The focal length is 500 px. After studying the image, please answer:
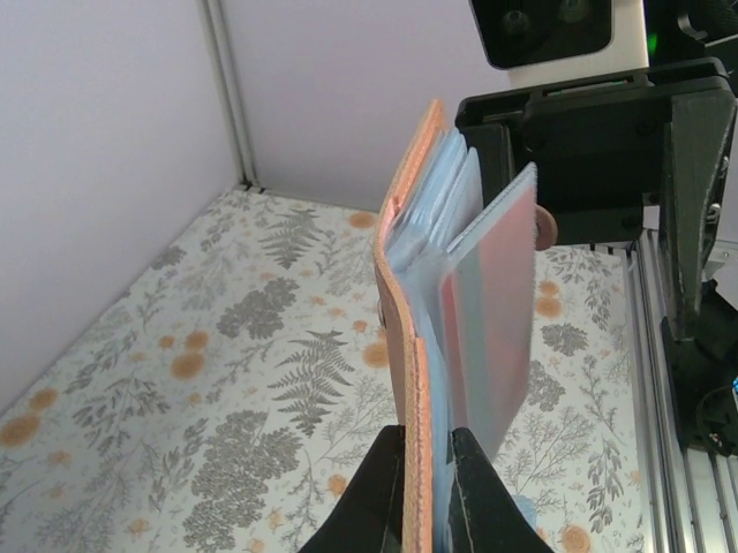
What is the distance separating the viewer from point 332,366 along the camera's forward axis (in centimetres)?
63.4

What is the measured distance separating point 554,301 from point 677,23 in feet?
1.703

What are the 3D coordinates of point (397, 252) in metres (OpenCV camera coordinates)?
(0.006, -0.005, 0.100)

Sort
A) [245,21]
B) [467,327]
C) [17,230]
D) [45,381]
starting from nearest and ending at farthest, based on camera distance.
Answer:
[467,327] < [17,230] < [45,381] < [245,21]

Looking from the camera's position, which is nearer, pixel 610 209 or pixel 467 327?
pixel 467 327

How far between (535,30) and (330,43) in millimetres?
684

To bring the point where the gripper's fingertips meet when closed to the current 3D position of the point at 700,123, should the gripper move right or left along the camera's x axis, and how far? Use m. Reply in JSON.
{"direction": "right", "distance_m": 0.096}

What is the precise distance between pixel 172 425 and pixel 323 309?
0.770ft

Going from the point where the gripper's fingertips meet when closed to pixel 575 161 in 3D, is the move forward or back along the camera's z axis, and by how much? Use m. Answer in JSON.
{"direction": "forward", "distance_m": 0.094}

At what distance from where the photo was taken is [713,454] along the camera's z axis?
0.513 meters

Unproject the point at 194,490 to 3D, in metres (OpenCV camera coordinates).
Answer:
(-0.177, 0.218, 0.526)

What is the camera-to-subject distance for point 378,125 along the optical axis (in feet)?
2.760

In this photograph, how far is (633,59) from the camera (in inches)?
6.64

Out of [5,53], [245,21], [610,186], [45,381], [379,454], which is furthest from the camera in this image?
[245,21]

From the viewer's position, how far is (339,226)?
2.779ft

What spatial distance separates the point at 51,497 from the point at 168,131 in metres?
0.502

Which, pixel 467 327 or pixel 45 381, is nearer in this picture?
pixel 467 327

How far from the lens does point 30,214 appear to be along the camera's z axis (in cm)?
59.1

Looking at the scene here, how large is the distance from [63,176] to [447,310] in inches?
25.59

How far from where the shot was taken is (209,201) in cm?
90.8

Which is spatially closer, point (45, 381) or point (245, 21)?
point (45, 381)

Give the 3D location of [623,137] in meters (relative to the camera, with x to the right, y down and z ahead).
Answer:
(0.094, -0.051, 0.175)

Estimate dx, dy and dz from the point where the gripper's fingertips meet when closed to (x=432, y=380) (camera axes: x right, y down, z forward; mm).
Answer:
(-1, -17, -14)

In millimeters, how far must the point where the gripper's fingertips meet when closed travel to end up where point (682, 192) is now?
116

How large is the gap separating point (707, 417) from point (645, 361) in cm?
10.2

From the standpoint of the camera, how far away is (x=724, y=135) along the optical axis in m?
0.146

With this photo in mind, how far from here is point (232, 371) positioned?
0.636 metres
